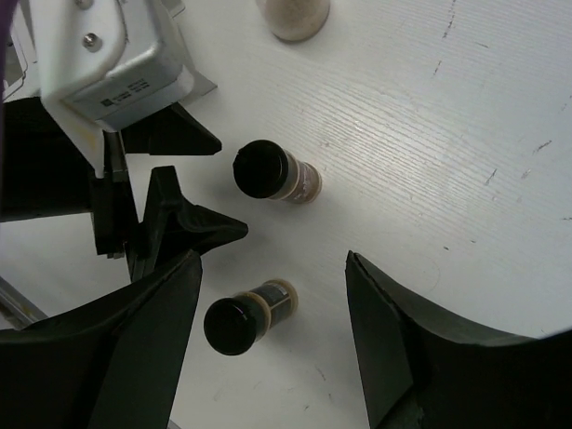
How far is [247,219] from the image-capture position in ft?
1.204

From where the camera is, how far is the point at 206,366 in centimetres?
37.7

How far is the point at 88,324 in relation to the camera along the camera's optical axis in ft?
0.246

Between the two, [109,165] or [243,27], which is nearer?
[109,165]

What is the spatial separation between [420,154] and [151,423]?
29.0cm

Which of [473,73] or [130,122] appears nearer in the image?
[130,122]

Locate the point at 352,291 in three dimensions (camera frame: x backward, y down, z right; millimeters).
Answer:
(-138, 29, 25)

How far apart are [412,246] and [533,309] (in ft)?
0.344

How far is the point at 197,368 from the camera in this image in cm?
38.1

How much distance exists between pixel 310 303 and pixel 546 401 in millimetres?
311

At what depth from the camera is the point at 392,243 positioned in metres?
0.322

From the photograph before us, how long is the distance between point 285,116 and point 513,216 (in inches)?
8.66

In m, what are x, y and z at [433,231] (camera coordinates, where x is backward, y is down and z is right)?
(-0.312, 0.015, 0.127)

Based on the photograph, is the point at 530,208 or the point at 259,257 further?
the point at 259,257

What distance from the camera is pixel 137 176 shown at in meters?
0.412

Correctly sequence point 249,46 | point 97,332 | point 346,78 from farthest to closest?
1. point 249,46
2. point 346,78
3. point 97,332

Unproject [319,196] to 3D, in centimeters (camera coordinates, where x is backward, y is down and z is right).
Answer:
(-34.4, -1.6, 3.2)

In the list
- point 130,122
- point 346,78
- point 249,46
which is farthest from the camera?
point 249,46

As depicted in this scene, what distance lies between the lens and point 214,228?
22.4 centimetres

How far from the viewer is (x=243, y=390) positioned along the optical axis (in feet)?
1.193

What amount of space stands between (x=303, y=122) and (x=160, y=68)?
237mm

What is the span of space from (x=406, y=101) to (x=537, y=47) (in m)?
0.106

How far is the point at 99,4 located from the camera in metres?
0.117
